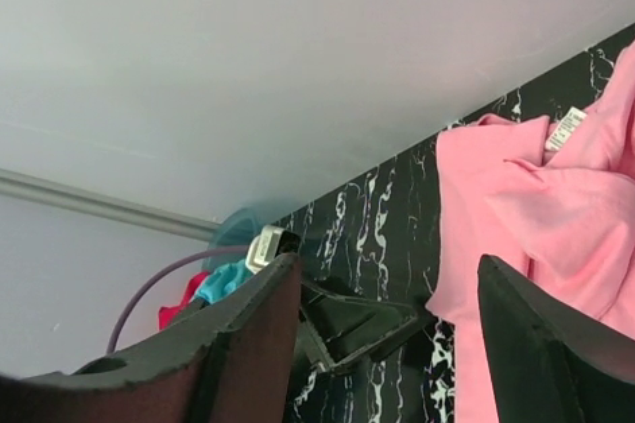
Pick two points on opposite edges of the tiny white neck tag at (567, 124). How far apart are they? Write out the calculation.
Actual size ~ 4.0 cm
Edge pixels: (547, 150), (579, 110)
Apparent size = sqrt((579 - 547)**2 + (150 - 110)**2) = 51 px
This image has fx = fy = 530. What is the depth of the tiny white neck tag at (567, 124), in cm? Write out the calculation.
Depth = focal length * actual size / apparent size = 530 * 4.0 / 51 = 41.6 cm
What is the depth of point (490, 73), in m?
0.48
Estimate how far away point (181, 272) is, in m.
0.90
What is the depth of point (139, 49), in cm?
47.2
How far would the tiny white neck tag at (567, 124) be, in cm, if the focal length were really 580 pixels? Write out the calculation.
Depth = focal length * actual size / apparent size = 580 * 4.0 / 51 = 45.5 cm
